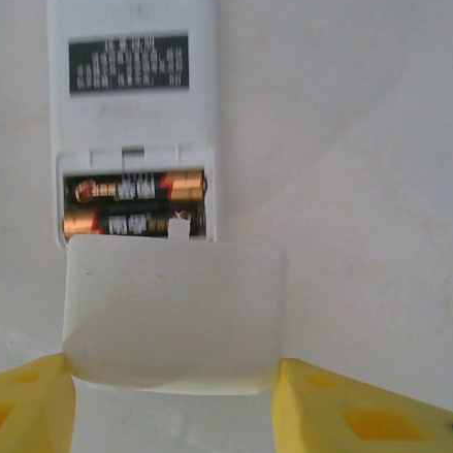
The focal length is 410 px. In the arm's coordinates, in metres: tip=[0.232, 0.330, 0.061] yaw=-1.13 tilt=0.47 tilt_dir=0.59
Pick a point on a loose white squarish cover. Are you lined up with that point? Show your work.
Loose white squarish cover: at (173, 306)
Where the gripper would land: (175, 379)
Gap right in the image ≈ 0.000 m
Gap up in the image ≈ 0.017 m
Image right, in the arm's axes = (cos(yaw), sin(yaw)) = (cos(-1.13), sin(-1.13)) = (0.427, -0.904)
Image up, in the arm's axes = (-sin(yaw), cos(yaw)) = (0.904, 0.427)
Move = gap right · image right + gap up · image up = 0.000 · (0.427, -0.904) + 0.017 · (0.904, 0.427) = (0.015, 0.007) m
Target = tip + move = (0.232, 0.330) + (0.015, 0.007) = (0.247, 0.337) m
Distance to move = √(0.015² + 0.007²) = 0.017 m
Lined up (within 0.02 m)? 0.017 < 0.02, so yes
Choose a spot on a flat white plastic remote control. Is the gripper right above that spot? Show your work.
Flat white plastic remote control: at (133, 116)
Where the gripper would land: (175, 379)
Gap right in the image ≈ -0.015 m
Gap up in the image ≈ 0.069 m
Image right, in the arm's axes = (cos(yaw), sin(yaw)) = (cos(-1.13), sin(-1.13)) = (0.427, -0.904)
Image up, in the arm's axes = (-sin(yaw), cos(yaw)) = (0.904, 0.427)
Move = gap right · image right + gap up · image up = -0.015 · (0.427, -0.904) + 0.069 · (0.904, 0.427) = (0.056, 0.043) m
Target = tip + move = (0.232, 0.330) + (0.056, 0.043) = (0.288, 0.373) m
Distance to move = √(0.056² + 0.043²) = 0.071 m
Lined up (within 0.02 m)? 0.071 ≥ 0.02, so no
